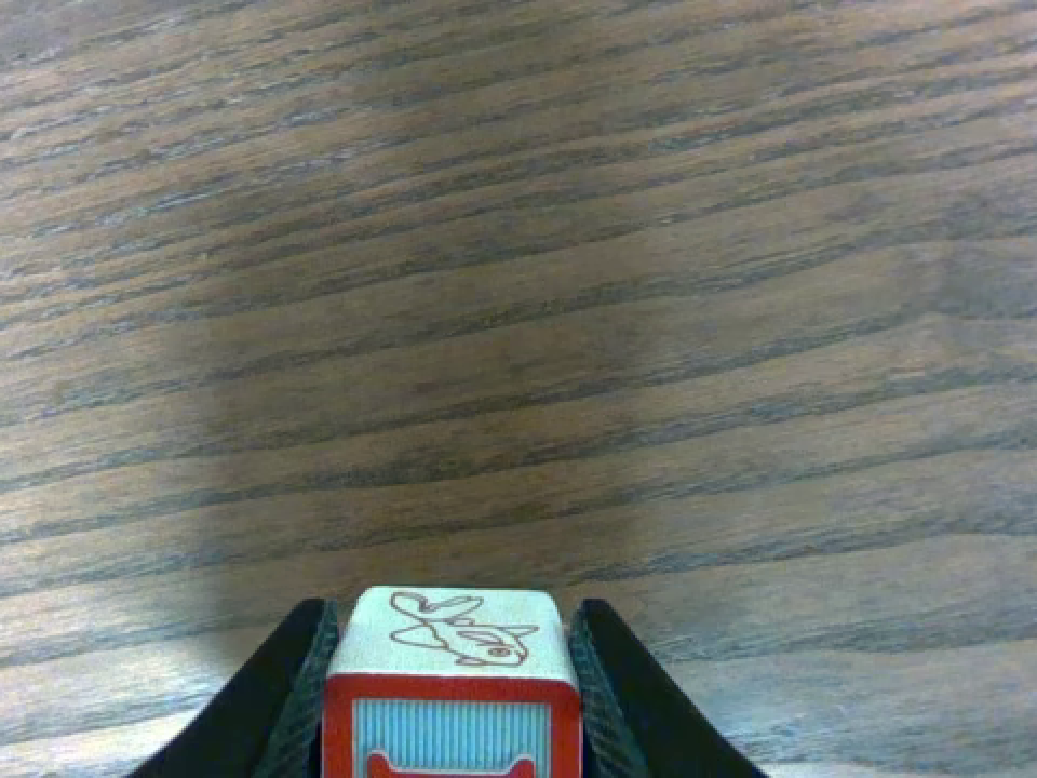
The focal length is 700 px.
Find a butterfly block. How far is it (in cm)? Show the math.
Location: (452, 688)
Edge pixels: (327, 681), (575, 681)
Size in the image = 575 - 327 = 248 px
Physical size ≈ 2.7 cm
Depth = focal length × physical size / size in the image = 700 × 2.7 / 248 = 7.6 cm
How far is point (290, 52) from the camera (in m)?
0.107
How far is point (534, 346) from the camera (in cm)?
10.7
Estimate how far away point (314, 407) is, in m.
0.109
